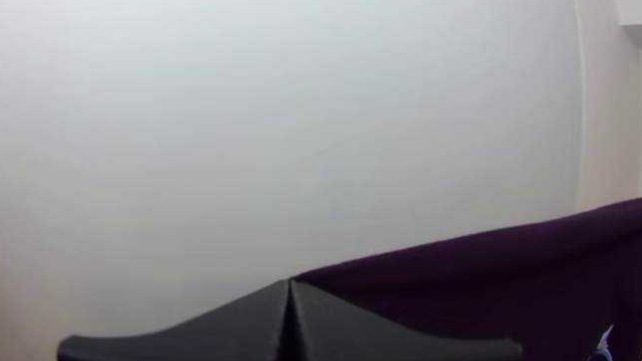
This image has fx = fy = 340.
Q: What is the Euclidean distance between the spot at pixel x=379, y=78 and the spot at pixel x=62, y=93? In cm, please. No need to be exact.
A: 63
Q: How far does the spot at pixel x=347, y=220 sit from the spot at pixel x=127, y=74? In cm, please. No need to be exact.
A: 51
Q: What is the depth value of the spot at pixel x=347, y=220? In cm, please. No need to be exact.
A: 68
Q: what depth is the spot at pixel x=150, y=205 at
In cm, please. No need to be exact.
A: 56
